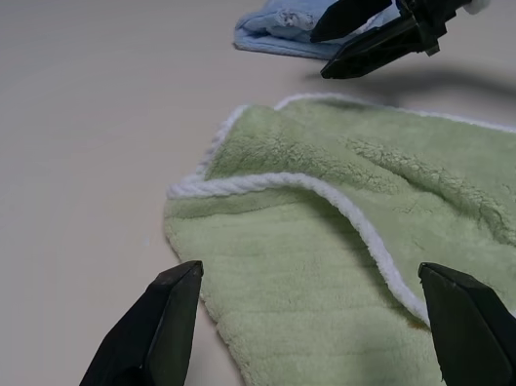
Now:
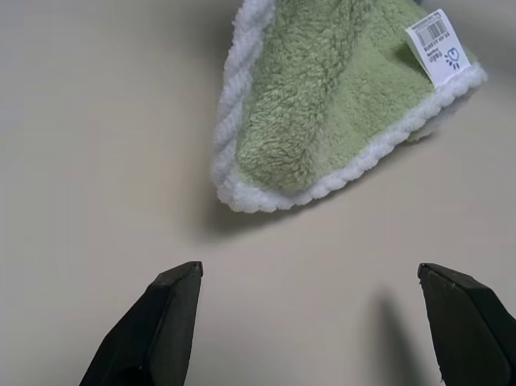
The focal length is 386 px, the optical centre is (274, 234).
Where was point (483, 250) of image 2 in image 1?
hidden
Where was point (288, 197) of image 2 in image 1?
moved
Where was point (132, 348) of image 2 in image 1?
on the gripper
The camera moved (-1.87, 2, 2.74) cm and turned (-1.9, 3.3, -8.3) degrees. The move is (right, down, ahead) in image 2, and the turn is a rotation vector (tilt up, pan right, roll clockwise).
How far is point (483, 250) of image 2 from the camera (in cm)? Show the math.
Same point in image 1: hidden, so can't triangulate
Depth by eye ≈ 14.8 cm
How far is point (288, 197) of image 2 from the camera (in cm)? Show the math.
Same point in image 1: it moved, so can't triangulate
Depth by eye ≈ 14.6 cm
